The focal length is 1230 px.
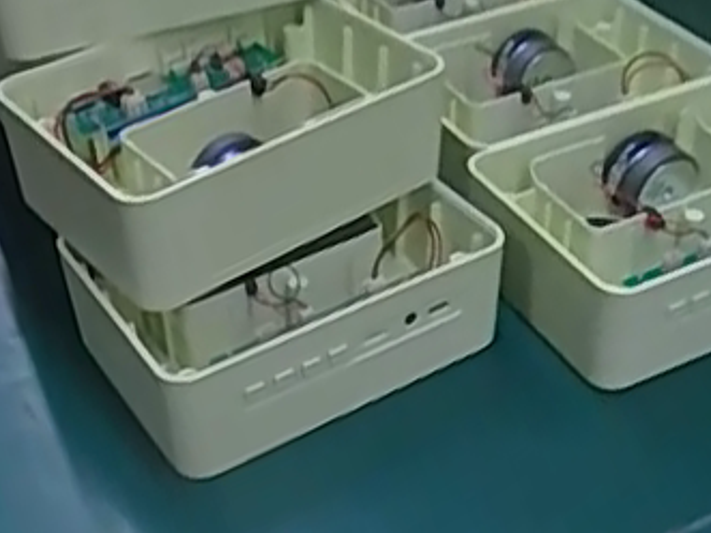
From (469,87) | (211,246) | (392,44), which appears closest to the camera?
(211,246)

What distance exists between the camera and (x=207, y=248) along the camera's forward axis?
0.414 metres

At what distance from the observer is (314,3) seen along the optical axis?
50.3 cm

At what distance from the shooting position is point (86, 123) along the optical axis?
472mm

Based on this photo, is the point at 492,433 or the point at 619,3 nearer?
the point at 492,433

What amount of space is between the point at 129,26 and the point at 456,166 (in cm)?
13.8

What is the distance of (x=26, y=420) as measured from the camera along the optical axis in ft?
1.483

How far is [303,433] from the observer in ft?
1.442

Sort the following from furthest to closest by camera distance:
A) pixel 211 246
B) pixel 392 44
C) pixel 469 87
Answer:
pixel 469 87, pixel 392 44, pixel 211 246

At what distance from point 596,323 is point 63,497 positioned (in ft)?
0.645

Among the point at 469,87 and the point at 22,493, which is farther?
the point at 469,87

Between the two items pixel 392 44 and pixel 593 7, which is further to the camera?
pixel 593 7

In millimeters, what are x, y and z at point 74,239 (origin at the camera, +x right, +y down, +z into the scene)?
(-104, -10, 455)

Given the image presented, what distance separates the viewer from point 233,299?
1.480 feet

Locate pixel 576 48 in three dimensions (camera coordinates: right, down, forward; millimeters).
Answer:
(109, -108, 605)

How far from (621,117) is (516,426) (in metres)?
0.147

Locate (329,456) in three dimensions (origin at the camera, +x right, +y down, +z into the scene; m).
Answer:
(-0.009, 0.067, 0.435)

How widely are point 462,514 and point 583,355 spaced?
0.078 metres

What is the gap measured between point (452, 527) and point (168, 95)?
0.637 feet

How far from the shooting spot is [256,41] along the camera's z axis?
512 mm

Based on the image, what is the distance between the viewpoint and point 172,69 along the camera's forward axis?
1.605 feet

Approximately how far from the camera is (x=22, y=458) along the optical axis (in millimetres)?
440

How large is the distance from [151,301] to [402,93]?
0.383ft
